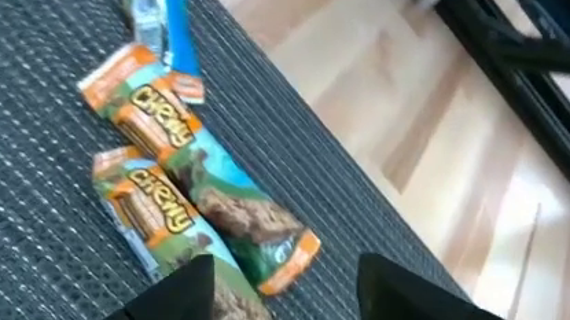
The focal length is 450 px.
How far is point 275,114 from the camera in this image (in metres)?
0.273

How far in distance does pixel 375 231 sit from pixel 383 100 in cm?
10.9

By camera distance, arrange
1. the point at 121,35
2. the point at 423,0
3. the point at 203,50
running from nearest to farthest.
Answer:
the point at 121,35, the point at 203,50, the point at 423,0

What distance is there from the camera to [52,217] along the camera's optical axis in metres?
0.176

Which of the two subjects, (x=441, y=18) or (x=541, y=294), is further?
(x=441, y=18)

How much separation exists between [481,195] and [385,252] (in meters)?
0.137

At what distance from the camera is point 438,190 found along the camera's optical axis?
0.344 m

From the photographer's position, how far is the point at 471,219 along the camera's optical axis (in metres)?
0.354

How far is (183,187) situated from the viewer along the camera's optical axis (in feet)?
0.657

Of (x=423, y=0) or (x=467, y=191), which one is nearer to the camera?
(x=467, y=191)

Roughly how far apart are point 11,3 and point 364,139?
0.729ft

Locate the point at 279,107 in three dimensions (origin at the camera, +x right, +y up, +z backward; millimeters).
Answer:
(-4, 32, -278)

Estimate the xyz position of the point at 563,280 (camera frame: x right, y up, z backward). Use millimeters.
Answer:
(244, -107, -400)

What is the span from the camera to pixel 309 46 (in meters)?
0.321

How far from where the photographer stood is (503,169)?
41.2 cm

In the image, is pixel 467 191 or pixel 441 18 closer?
pixel 467 191

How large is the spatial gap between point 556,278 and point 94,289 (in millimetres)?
388

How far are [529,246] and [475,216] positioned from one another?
0.236 feet

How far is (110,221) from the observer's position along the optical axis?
0.190 m

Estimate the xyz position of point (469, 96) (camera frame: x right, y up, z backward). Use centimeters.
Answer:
(16.7, 5.7, -42.5)

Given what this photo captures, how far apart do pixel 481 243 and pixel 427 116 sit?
4.28 inches

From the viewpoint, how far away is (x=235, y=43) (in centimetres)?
27.7

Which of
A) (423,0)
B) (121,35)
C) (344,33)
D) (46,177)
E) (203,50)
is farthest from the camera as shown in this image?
(423,0)
